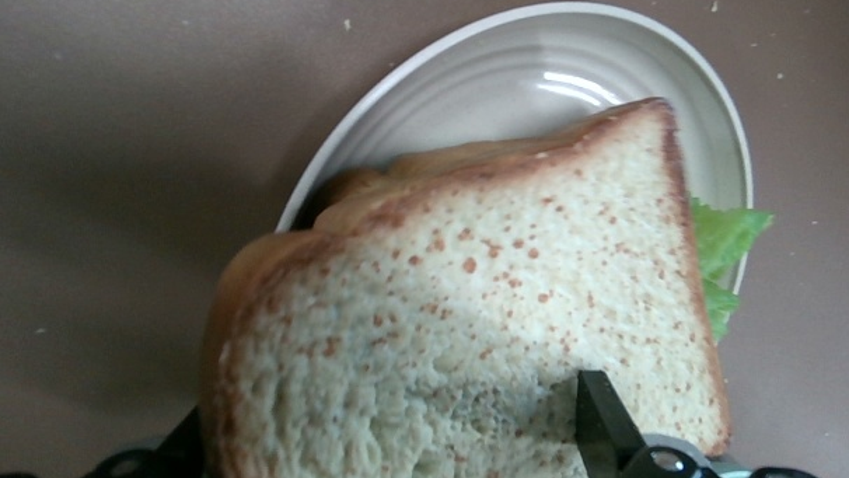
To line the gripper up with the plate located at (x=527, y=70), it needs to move 4 centimetres right.
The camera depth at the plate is 18 centimetres.
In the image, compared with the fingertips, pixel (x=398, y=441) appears lower.
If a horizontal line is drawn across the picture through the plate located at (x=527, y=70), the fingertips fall below it.
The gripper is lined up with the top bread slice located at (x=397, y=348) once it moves 0 centimetres left and 3 centimetres up.
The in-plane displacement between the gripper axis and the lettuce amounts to 11 centimetres right and 4 centimetres up.
